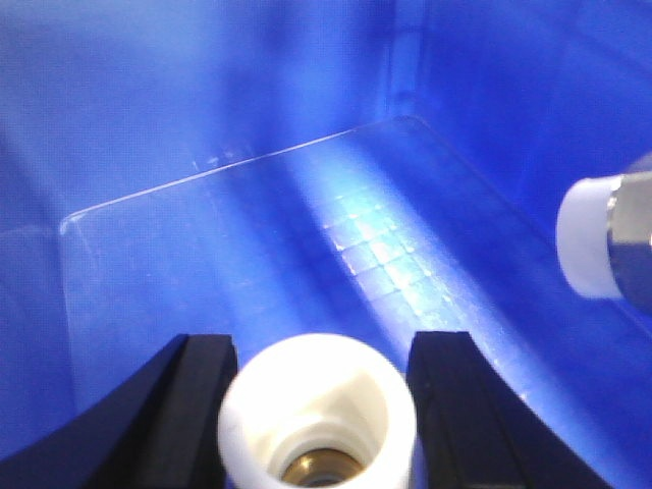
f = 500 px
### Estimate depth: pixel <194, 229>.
336 mm

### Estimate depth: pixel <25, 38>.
254 mm

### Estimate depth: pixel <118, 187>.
347 mm

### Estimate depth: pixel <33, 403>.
226 mm

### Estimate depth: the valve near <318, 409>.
105 mm

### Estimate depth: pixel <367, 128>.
401 mm

